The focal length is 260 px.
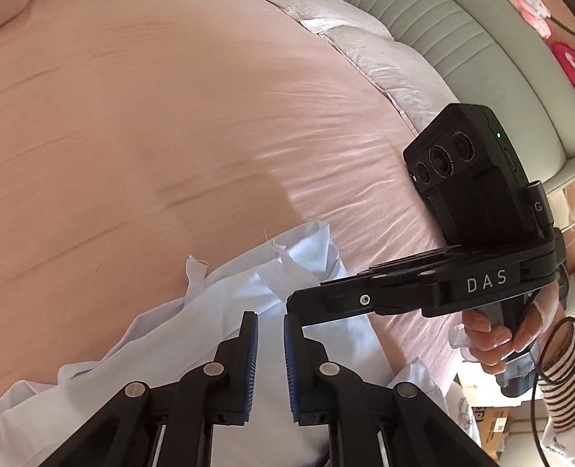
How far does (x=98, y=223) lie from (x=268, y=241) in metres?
0.130

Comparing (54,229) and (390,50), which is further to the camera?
(390,50)

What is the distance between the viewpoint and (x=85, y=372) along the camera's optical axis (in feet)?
0.328

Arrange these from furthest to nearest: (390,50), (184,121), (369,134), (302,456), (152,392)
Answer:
(390,50)
(369,134)
(184,121)
(302,456)
(152,392)

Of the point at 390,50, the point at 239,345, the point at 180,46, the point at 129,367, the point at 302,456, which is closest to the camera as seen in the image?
the point at 239,345

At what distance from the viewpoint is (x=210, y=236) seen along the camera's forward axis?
183 mm

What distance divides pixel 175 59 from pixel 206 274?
270mm

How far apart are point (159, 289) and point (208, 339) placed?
0.157 ft

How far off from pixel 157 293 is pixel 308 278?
0.355ft

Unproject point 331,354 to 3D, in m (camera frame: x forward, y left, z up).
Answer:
(0.176, -0.034, -0.089)

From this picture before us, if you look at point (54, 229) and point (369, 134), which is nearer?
point (54, 229)

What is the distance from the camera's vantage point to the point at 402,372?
0.196 m

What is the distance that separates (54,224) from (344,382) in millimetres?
200

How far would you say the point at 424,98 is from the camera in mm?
504

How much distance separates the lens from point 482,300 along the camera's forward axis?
0.087m

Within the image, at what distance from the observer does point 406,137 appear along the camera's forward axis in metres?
0.438

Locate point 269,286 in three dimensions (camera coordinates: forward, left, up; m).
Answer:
(0.179, 0.012, -0.037)

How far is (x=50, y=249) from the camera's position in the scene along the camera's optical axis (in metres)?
0.121

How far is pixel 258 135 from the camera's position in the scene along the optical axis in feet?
0.811

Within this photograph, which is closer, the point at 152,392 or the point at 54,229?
the point at 152,392

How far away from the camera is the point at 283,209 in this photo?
22.4cm

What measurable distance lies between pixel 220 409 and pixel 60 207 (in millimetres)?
180

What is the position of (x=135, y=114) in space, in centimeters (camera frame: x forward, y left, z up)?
(19.1, 13.8, 11.5)
